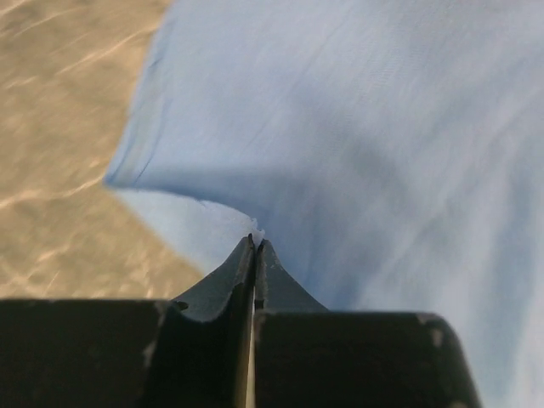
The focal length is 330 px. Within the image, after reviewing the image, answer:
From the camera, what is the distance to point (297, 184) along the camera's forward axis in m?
0.210

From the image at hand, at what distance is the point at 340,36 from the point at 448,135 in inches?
3.37

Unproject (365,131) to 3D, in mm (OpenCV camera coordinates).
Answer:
(56, -44, 197)

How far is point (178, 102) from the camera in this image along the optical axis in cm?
19.5

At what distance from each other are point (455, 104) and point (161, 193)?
18.6cm

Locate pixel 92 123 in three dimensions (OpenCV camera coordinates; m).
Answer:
(-0.109, -0.051, 0.202)

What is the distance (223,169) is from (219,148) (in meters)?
0.013

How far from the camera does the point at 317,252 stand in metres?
0.227

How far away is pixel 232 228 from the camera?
0.223 meters

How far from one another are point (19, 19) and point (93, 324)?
225mm

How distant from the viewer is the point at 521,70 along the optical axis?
0.597 ft

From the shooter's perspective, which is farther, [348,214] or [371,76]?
[348,214]

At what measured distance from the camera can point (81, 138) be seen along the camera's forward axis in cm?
20.6

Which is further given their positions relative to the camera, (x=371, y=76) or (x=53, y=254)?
(x=53, y=254)

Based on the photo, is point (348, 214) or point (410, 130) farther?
point (348, 214)

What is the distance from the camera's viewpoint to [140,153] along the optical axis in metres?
0.207

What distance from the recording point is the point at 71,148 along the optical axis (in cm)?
20.8
